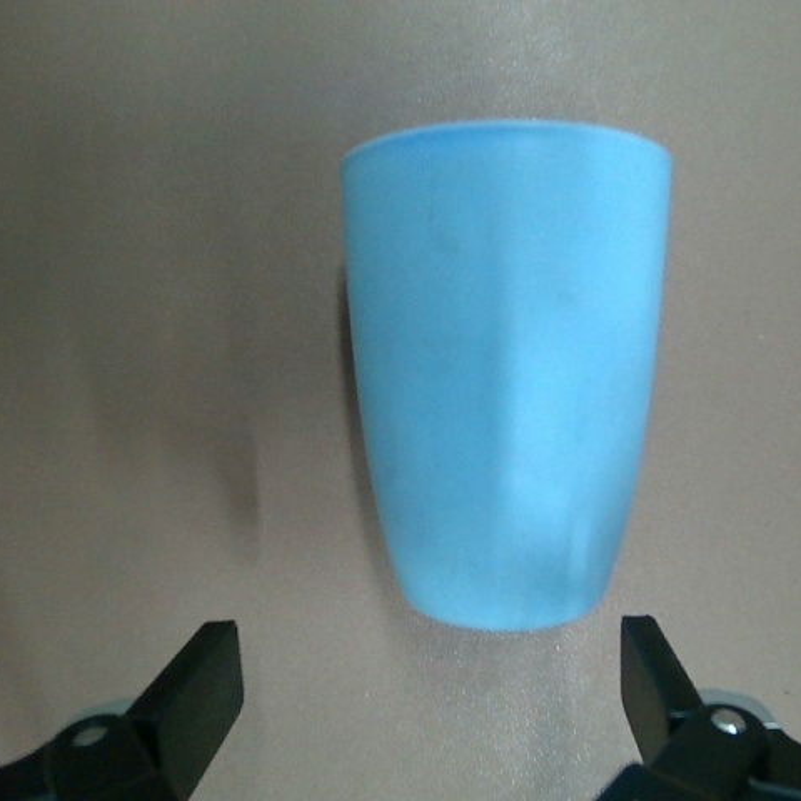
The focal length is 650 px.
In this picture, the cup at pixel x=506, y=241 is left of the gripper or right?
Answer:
right
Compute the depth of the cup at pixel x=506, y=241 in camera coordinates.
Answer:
roughly 128 mm
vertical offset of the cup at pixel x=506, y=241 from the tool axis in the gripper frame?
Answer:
up: 95 mm
